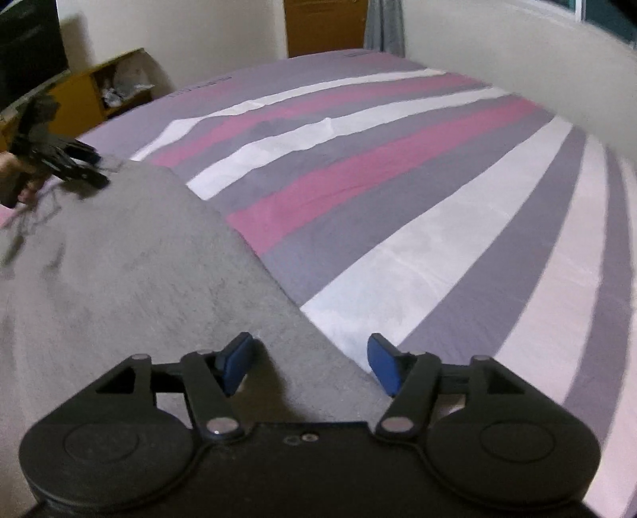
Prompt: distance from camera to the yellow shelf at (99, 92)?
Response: 102.2 centimeters

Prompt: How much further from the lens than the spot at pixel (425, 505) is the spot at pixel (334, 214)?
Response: 20.1 centimeters

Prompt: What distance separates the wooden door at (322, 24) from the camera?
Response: 155.6 centimeters

